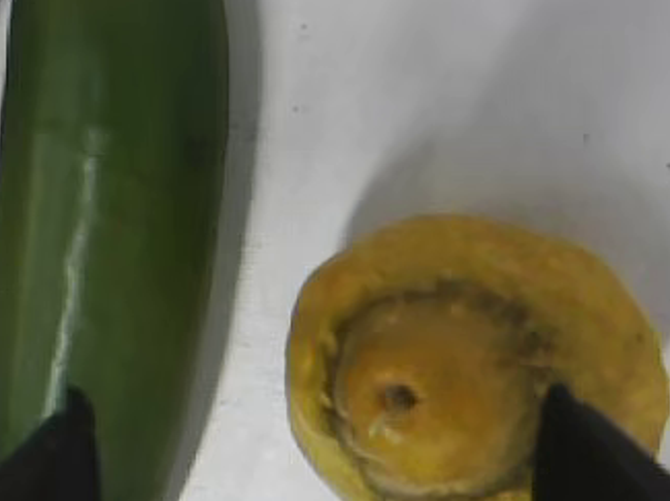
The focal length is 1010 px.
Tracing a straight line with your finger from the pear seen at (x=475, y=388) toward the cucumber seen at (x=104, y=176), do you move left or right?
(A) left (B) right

A

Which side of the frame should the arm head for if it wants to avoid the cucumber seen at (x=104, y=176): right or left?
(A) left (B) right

B

